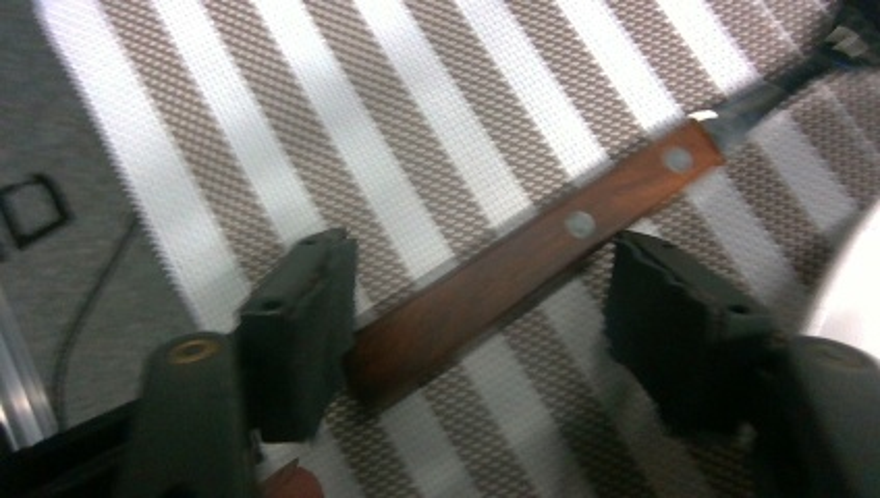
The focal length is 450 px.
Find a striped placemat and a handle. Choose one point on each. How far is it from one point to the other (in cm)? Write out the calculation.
Striped placemat: pixel (399, 119), depth ≈ 11.1 cm
Handle: pixel (411, 343), depth ≈ 10.0 cm
Offset across the image ≈ 5.3 cm
Depth offset = 11.1 - 10.0 = 1.1 cm
Straight-line distance = √(offset across the image² + depth offset²) = √(5.3² + 1.1²) = 5.4 cm
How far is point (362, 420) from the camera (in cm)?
10.2
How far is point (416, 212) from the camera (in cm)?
10.8
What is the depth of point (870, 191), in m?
0.108
